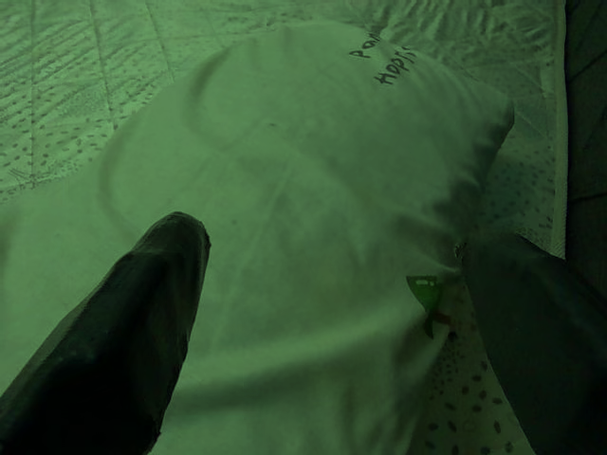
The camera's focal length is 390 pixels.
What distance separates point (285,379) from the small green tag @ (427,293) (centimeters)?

10.5 cm.

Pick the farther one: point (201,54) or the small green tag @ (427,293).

Point (201,54).

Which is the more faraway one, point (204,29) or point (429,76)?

Point (204,29).

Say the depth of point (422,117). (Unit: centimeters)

33.2 cm.

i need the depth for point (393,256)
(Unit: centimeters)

23.9 cm.

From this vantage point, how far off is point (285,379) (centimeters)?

18.6 cm.

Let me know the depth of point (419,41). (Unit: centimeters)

68.9 cm.

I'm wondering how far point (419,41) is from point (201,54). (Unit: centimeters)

38.4 cm.

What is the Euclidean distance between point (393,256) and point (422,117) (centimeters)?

15.3 cm.

